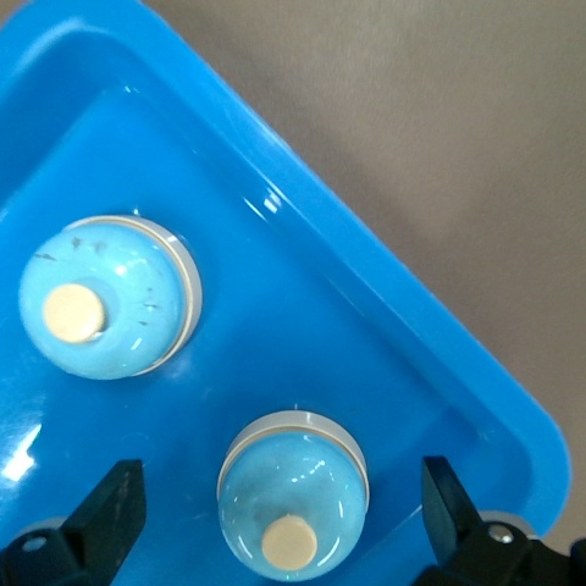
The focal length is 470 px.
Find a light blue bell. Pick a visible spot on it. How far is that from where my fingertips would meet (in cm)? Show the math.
Where the fingertips would meet: at (282, 466), depth ≈ 16.4 cm
Light blue bell: at (293, 492), depth ≈ 17.2 cm
Forward = object depth − fingertip depth = 17.2 − 16.4 = 0.8 cm
Right of the fingertips ≈ 0.3 cm
Down from the fingertips ≈ 1.3 cm
Straight-line distance = √(forward² + right² + down²) = √(0.8² + 0.3² + 1.3²) = 1.6 cm
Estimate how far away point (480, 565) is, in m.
0.093
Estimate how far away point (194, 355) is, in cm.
20.0
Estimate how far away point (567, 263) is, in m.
0.195
